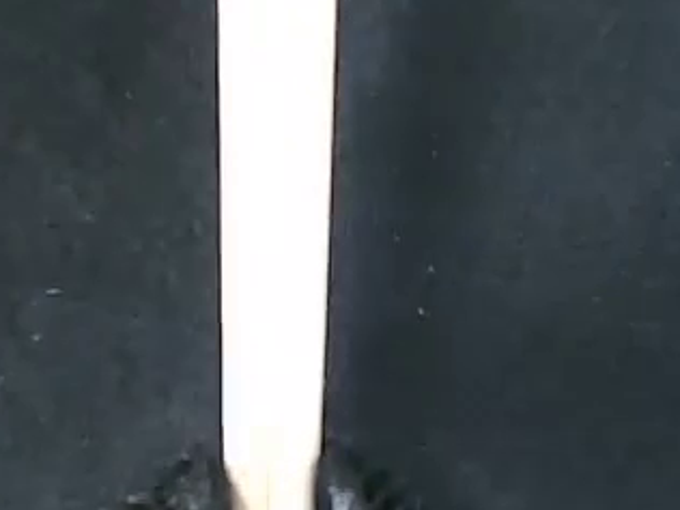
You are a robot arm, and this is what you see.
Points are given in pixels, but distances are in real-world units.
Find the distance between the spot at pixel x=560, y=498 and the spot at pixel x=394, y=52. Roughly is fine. 8cm
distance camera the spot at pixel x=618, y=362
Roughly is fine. I'd estimate 15cm.
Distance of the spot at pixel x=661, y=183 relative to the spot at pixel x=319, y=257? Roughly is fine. Approximately 5cm.
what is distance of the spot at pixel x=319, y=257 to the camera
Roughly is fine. Estimated at 14cm.
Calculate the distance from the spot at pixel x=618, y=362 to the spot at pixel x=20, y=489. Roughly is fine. About 10cm, straight-line.
